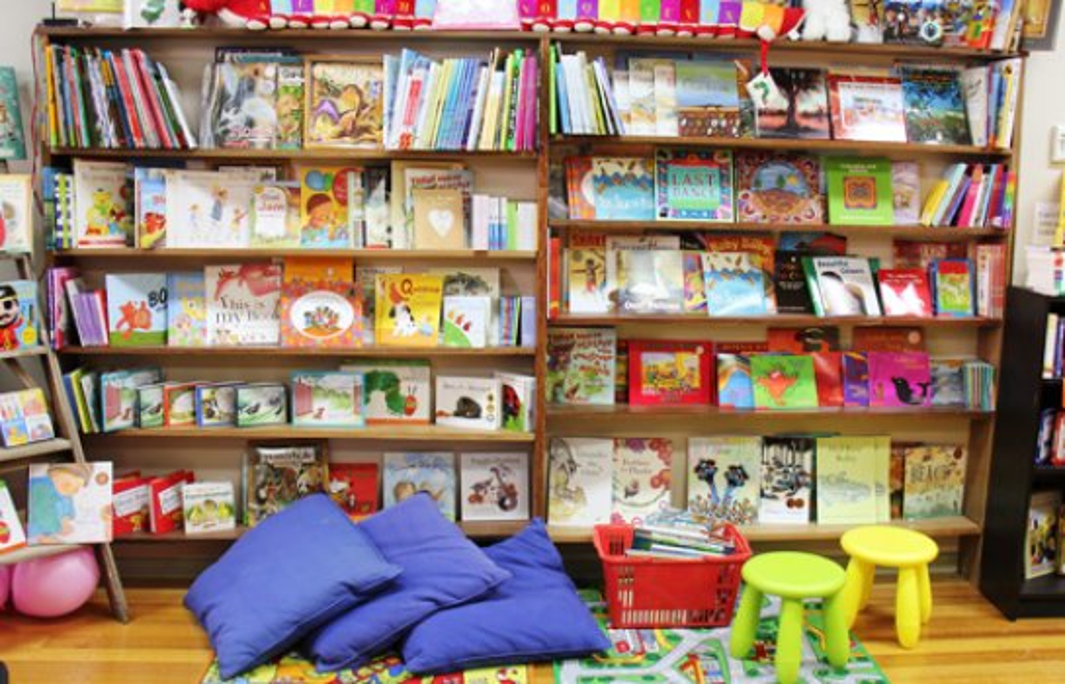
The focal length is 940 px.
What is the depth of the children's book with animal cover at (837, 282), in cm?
345.9
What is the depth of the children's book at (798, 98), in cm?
334.0
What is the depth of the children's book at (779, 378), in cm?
347.9
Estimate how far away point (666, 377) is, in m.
3.512
